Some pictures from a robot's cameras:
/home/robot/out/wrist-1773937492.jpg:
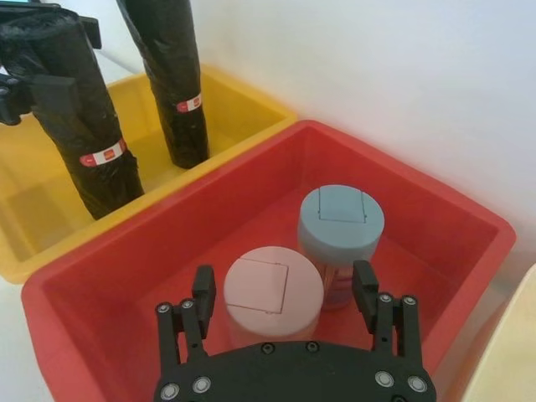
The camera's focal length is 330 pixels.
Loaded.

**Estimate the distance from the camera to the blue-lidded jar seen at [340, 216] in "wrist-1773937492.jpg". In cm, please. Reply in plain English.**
Depth: 19.4 cm.

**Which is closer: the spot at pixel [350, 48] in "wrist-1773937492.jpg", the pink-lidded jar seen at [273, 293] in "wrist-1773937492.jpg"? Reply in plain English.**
The pink-lidded jar seen at [273, 293] in "wrist-1773937492.jpg" is closer.

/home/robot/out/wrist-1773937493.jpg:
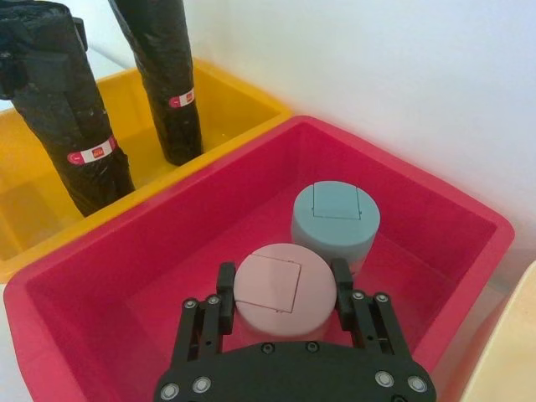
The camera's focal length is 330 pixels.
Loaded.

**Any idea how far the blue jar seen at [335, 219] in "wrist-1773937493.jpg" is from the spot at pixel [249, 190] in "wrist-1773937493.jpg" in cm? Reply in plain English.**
Somewhere around 10.5 cm.

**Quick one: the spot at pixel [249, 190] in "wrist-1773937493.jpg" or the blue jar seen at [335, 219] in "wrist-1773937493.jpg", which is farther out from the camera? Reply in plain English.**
The spot at pixel [249, 190] in "wrist-1773937493.jpg" is deeper.

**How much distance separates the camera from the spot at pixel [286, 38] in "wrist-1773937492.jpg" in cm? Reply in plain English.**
Looks like 28.7 cm.

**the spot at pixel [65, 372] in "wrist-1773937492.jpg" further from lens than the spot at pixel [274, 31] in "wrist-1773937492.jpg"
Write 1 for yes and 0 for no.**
0

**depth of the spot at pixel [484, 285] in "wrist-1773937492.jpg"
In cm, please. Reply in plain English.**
17.8 cm or so.

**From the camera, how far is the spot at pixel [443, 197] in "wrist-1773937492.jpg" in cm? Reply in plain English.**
22.7 cm, roughly.

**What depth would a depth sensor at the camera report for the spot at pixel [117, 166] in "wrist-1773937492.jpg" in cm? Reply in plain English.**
It's roughly 24.7 cm from the lens.

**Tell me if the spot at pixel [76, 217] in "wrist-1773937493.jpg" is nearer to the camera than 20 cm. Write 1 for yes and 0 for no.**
0

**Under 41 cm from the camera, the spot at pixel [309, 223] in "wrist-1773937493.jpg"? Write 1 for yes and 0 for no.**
1

